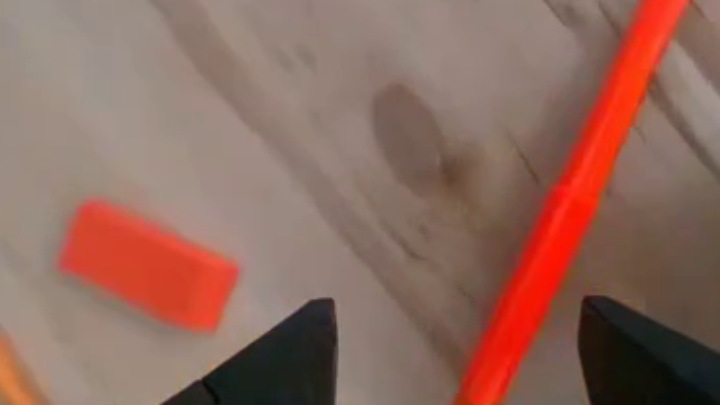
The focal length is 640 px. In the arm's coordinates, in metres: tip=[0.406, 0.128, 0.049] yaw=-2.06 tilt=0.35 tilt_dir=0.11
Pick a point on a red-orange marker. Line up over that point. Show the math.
Red-orange marker: pixel (572, 202)
Going straight down, the gripper lands at: (492, 274)
Offset right in the image ~ 0.019 m
Offset up in the image ~ 0.018 m
Image right, in the arm's axes = (cos(yaw), sin(yaw)) = (cos(-2.06), sin(-2.06)) = (-0.470, -0.883)
Image up, in the arm's axes = (-sin(yaw), cos(yaw)) = (0.883, -0.470)
Move = offset right * image right + offset up * image up = 0.019 * (-0.470, -0.883) + 0.018 * (0.883, -0.470) = (0.007, -0.025) m
Target = tip + move = (0.406, 0.128) + (0.007, -0.025) = (0.413, 0.103) m
Length of the move = sqrt(0.007**2 + (-0.025)**2) = 0.026 m
Lined up to begin with (within 0.02 m)? 0.026 >= 0.02, so no
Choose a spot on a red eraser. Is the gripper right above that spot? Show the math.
Red eraser: pixel (124, 253)
Going straight down, the gripper lands at: (492, 274)
Offset right in the image ~ -0.098 m
Offset up in the image ~ 0.003 m
Image right, in the arm's axes = (cos(yaw), sin(yaw)) = (cos(-2.06), sin(-2.06)) = (-0.470, -0.883)
Image up, in the arm's axes = (-sin(yaw), cos(yaw)) = (0.883, -0.470)
Move = offset right * image right + offset up * image up = -0.098 * (-0.470, -0.883) + 0.003 * (0.883, -0.470) = (0.049, 0.085) m
Target = tip + move = (0.406, 0.128) + (0.049, 0.085) = (0.455, 0.213) m
Length of the move = sqrt(0.049**2 + 0.085**2) = 0.098 m
Lined up (within 0.02 m)? 0.098 >= 0.02, so no
